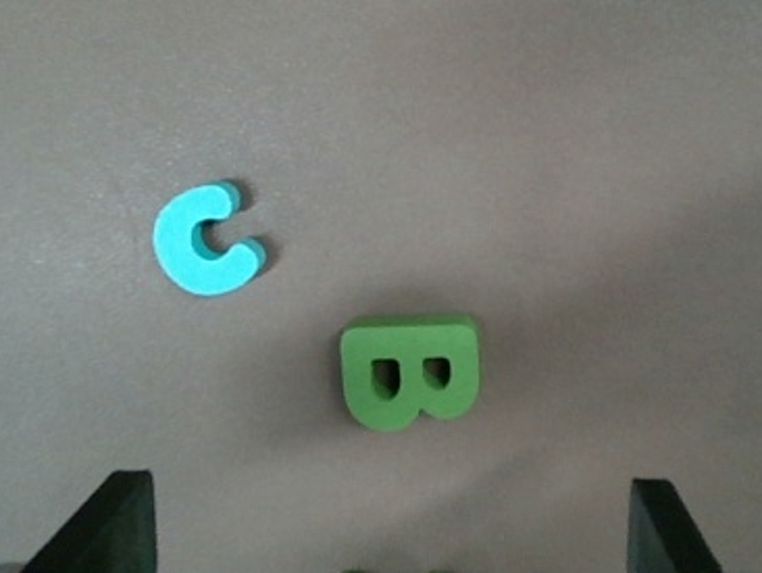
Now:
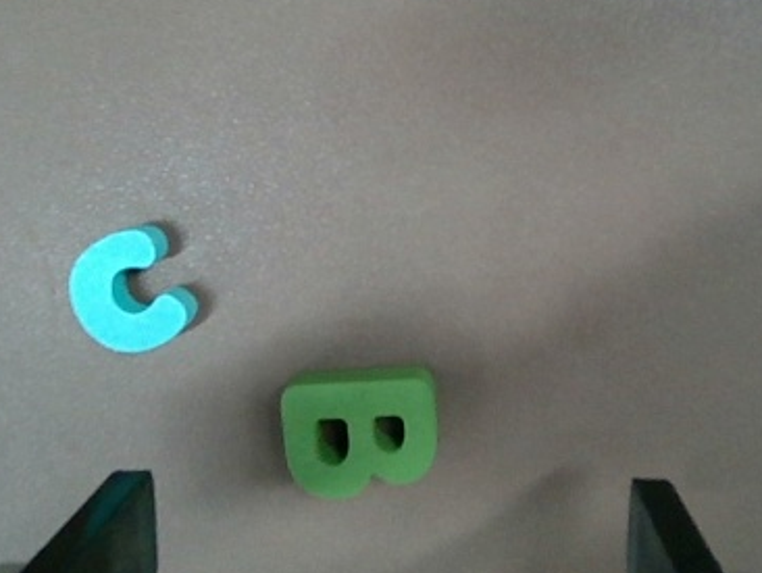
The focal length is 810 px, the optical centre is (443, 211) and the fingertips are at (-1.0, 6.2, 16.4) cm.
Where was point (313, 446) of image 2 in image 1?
[368, 383]
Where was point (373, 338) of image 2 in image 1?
[424, 287]
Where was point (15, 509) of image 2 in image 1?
[95, 434]
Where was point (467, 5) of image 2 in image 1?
out of view
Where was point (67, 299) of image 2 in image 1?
[150, 246]
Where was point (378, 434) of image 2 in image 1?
[426, 373]
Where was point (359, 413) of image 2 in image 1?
[410, 354]
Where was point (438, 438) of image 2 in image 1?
[480, 378]
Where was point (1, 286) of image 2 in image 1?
[88, 234]
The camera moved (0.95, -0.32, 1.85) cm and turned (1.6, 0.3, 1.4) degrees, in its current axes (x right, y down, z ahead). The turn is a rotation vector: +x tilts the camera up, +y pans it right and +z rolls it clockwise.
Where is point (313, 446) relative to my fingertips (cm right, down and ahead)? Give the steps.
Match in image 1: (368, 383)
Lens distortion: small
Corrected for the turn = (368, 383) rotated by (-1.6, -0.3, -1.4) degrees = (368, 409)
Shift in x = 368 - 313 = 55 px
Pixels from centre = 368 - 443 = -75 px
Depth = (focal length × move right - pixels from centre × move ahead) / shift = (810 × 0.95 - (-75) × 1.85) / 55 = (769.5 - (-138.75)) / 55 = 908.25 / 55 = 16.5 cm
Right of the camera = (x - centre x) × depth / focal length = (313 - 443) × 16.5 / 810 = -2.6 cm
Down from the camera = (y - centre y) × depth / focal length = (446 - 211) × 16.5 / 810 = 4.8 cm
From the fingertips = (right, down, depth) - fingertips = (-2.6, 4.8, 16.5) - (-1.0, 6.2, 16.4) = (-1.6, -1.4, 0.1) cm
Between the fingers? maybe
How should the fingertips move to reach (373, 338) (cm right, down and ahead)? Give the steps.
Match in image 1: (424, 287)
Lens distortion: small
Corrected for the turn = (424, 287) rotated by (-1.6, -0.3, -1.4) degrees = (422, 310)
Shift in x = 422 - 373 = 49 px
Pixels from centre = 422 - 443 = -21 px
Depth = (focal length × move right - pixels from centre × move ahead) / shift = (810 × 0.95 - (-21) × 1.85) / 49 = (769.5 - (-38.85)) / 49 = 808.35 / 49 = 16.5 cm
Right of the camera = (x - centre x) × depth / focal length = (373 - 443) × 16.5 / 810 = -1.4 cm
Down from the camera = (y - centre y) × depth / focal length = (338 - 211) × 16.5 / 810 = 2.6 cm
From the fingertips = (right, down, depth) - fingertips = (-1.4, 2.6, 16.5) - (-1.0, 6.2, 16.4) = (-0.4, -3.6, 0.1) cm
Between the fingers? no
